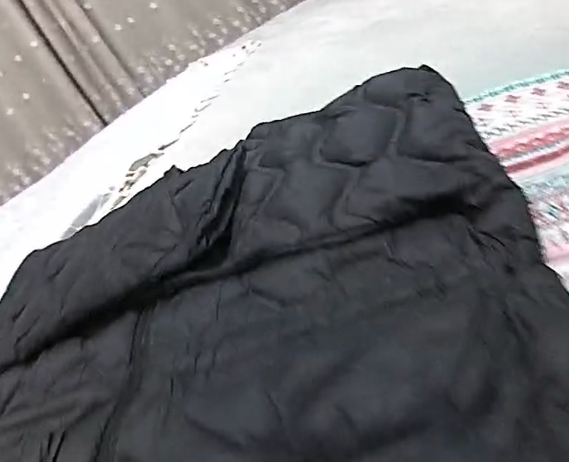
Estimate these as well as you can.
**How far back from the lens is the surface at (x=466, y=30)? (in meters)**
The surface at (x=466, y=30) sits about 0.677 m away.

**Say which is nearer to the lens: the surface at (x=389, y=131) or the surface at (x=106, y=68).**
The nearer one is the surface at (x=389, y=131).

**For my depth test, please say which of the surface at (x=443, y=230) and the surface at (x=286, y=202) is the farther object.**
The more distant is the surface at (x=286, y=202).

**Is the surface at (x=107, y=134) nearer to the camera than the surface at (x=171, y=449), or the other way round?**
Should be the surface at (x=171, y=449).

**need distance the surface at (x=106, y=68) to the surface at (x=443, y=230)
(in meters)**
Estimated: 2.171 m.

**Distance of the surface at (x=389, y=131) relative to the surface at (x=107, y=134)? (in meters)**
Around 1.083 m, point to point.

